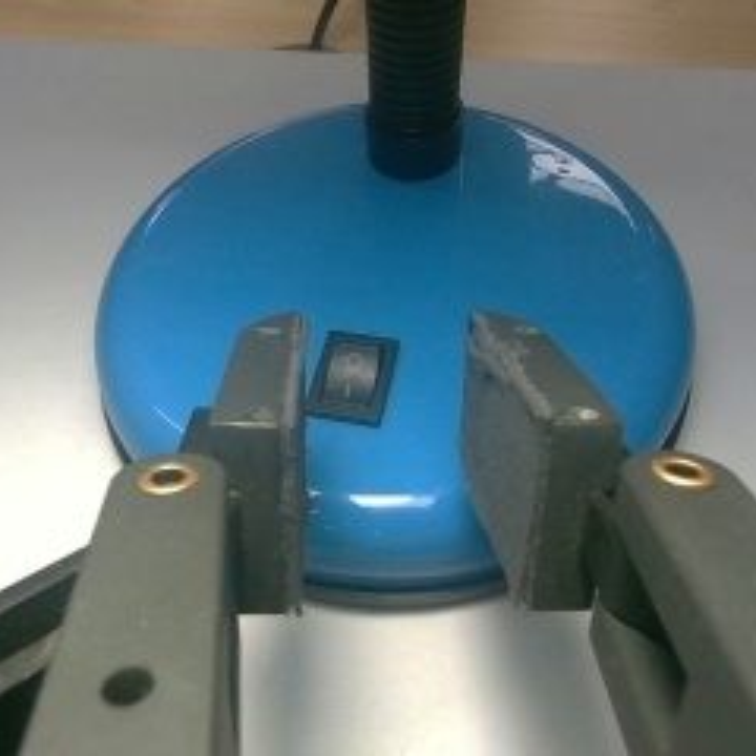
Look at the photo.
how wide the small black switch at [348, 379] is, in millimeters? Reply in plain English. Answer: The small black switch at [348, 379] is approximately 15 millimeters in width.
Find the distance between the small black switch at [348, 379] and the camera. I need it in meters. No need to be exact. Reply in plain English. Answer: The small black switch at [348, 379] sits 0.14 meters from the camera.
